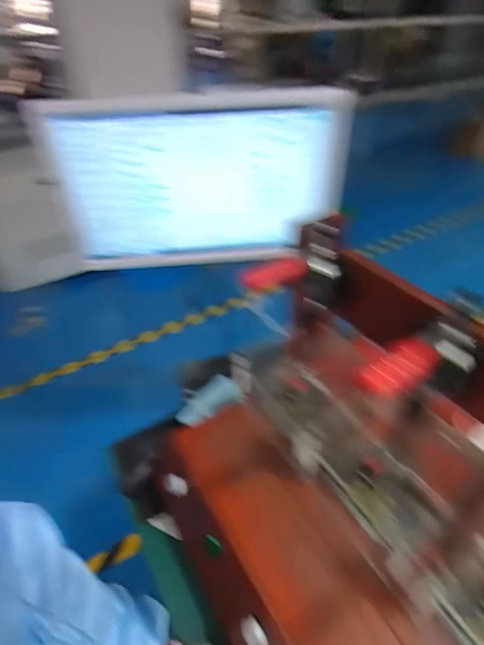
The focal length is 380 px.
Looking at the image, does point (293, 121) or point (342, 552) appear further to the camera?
point (293, 121)

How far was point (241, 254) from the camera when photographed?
707 mm

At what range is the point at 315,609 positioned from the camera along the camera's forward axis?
0.42 meters

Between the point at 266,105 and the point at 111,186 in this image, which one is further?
the point at 111,186

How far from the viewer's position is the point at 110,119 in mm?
536

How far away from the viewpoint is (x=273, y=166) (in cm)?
58.9

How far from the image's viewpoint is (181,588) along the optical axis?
0.59 meters

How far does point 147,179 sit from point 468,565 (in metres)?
0.65

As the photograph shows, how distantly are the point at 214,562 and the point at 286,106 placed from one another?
0.68 metres

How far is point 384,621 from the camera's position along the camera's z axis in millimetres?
400

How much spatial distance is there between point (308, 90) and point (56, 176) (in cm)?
41.4

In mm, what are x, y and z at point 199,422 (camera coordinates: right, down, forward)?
(-68, 162, 617)

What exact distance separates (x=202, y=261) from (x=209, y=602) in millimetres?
545

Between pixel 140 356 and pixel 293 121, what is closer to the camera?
pixel 293 121

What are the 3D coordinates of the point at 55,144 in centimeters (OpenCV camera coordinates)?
(-27.5, -26.1, 56.1)

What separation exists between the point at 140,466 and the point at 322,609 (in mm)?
390

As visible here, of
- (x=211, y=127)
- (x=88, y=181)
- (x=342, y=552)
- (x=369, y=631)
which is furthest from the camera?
(x=88, y=181)

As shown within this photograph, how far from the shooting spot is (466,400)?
32.3 centimetres

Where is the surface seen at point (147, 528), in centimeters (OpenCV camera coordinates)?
(-15.9, 34.5, 63.8)

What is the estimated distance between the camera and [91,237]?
28.01 inches

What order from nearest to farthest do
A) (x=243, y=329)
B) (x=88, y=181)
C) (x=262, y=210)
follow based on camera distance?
(x=88, y=181)
(x=262, y=210)
(x=243, y=329)

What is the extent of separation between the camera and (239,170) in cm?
59.4

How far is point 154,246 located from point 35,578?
525 millimetres
